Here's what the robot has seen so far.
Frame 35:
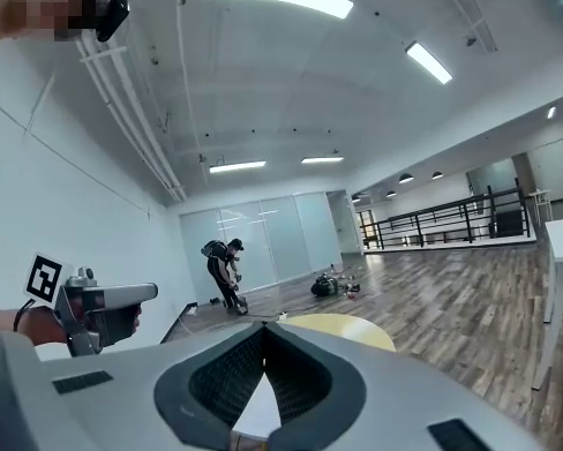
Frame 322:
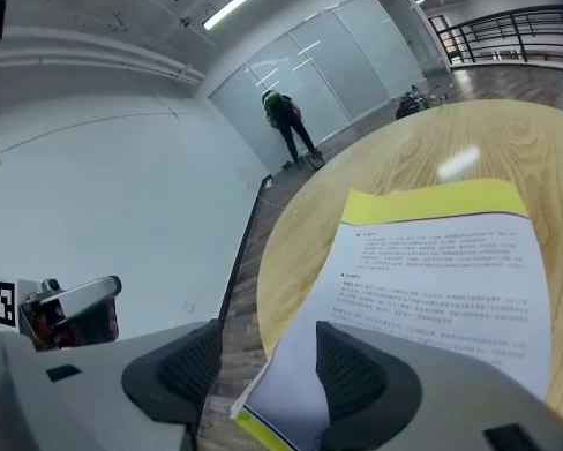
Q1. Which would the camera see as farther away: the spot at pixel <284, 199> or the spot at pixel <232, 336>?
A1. the spot at pixel <284, 199>

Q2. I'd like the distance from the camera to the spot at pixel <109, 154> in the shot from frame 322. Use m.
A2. about 1.10 metres

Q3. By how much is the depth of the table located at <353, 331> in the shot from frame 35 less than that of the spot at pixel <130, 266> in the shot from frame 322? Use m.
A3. 0.40 metres

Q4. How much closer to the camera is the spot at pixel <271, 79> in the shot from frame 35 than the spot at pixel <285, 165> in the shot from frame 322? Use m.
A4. 1.45 metres

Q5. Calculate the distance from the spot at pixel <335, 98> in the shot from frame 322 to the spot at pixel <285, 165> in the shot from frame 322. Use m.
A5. about 1.82 metres

